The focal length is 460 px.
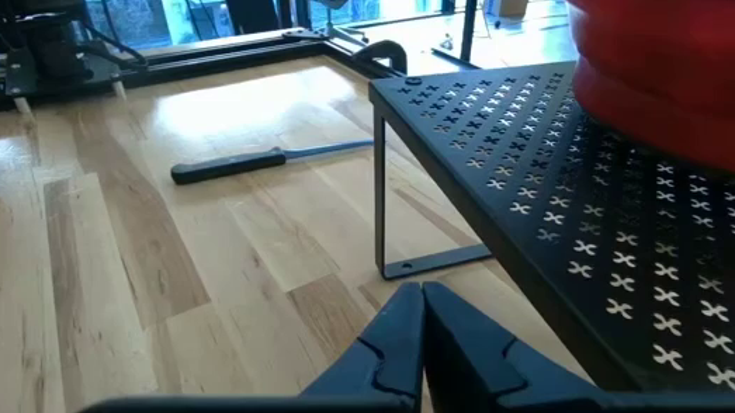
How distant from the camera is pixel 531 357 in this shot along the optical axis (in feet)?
0.22

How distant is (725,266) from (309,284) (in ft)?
0.80

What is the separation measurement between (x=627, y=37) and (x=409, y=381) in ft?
0.49

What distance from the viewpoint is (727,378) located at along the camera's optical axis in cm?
9.9

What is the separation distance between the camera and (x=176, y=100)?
0.60 metres

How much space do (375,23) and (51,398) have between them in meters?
3.83

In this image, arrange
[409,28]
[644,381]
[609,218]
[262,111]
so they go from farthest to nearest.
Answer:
[409,28]
[262,111]
[609,218]
[644,381]

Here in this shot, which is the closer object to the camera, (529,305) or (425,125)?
(425,125)

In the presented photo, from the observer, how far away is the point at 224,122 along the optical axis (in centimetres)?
54.0

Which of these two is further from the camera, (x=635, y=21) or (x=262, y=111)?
(x=262, y=111)

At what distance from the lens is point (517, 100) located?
0.23m

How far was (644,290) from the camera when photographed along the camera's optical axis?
0.394 feet

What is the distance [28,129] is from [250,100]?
24.7 cm

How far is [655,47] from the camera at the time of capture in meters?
0.15

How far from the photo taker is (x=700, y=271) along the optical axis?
12.5 centimetres

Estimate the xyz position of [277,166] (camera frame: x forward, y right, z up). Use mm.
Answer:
(455, -88, 39)

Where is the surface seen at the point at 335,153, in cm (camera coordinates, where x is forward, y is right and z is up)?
(47.7, -3.3, 5.4)

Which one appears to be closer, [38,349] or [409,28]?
[38,349]

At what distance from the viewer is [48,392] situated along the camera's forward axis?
0.815 feet

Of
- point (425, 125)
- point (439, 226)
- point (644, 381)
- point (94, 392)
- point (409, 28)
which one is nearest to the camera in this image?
point (644, 381)

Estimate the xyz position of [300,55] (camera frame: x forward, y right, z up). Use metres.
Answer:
(0.750, -0.108, 0.244)

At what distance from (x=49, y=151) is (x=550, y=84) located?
19.24 inches

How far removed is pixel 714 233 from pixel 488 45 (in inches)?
153.64
